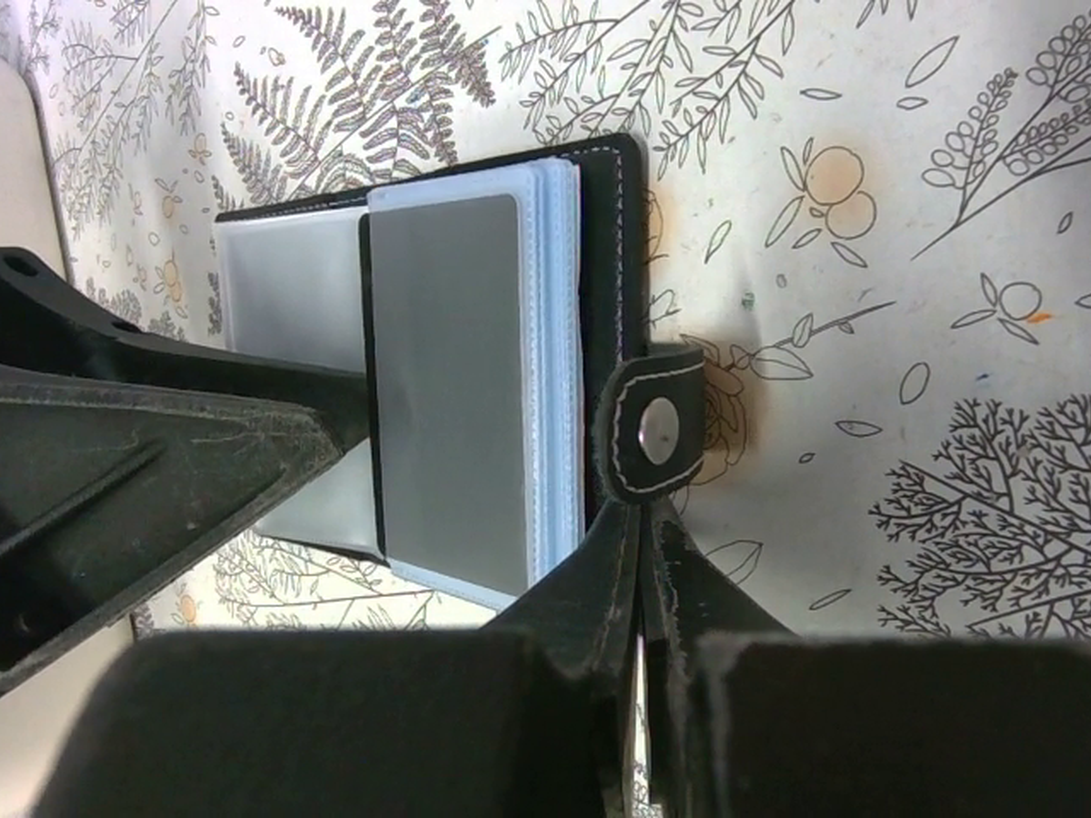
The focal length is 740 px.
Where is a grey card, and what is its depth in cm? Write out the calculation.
Pixel: (445, 305)
Edge pixels: (442, 203), (455, 576)
Span in the image = sqrt((455 - 442)^2 + (576 - 203)^2) = 373 px
True span ≈ 8.5 cm
Depth = focal length * true span / span in the image = 740 * 8.5 / 373 = 16.9 cm
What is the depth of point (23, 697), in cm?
29.7
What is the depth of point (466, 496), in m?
0.168
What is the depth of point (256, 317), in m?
0.222
